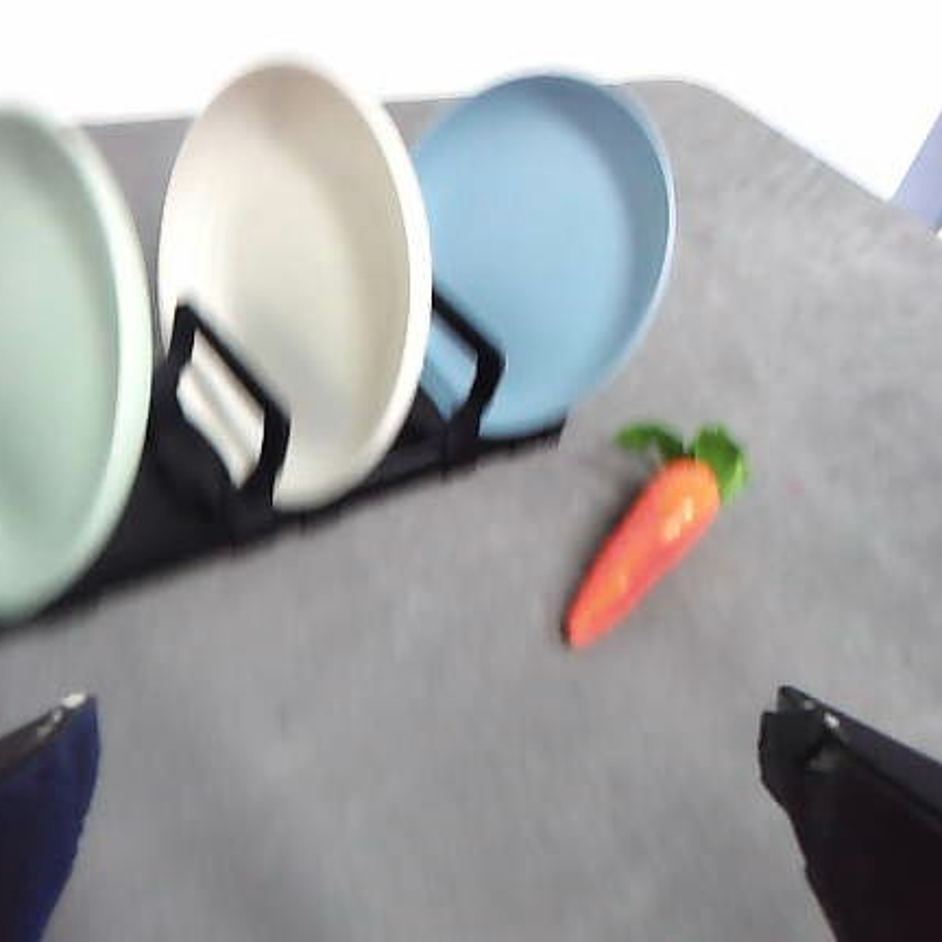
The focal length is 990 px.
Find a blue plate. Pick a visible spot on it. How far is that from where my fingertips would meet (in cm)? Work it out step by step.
Where the fingertips would meet: pixel (436, 724), depth ≈ 13.3 cm
Blue plate: pixel (544, 173), depth ≈ 56.4 cm
Forward = object depth − fingertip depth = 56.4 − 13.3 = 43.1 cm
Right of the fingertips ≈ 6.1 cm
Down from the fingertips ≈ -22.7 cm
Total distance = √(forward² + right² + down²) = √(43.1² + 6.1² + (-22.7)²) = 49.1 cm
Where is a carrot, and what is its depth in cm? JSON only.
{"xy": [685, 496], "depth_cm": 55.1}
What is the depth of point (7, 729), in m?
0.41
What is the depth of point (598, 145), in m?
0.54
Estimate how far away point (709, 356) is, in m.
0.73
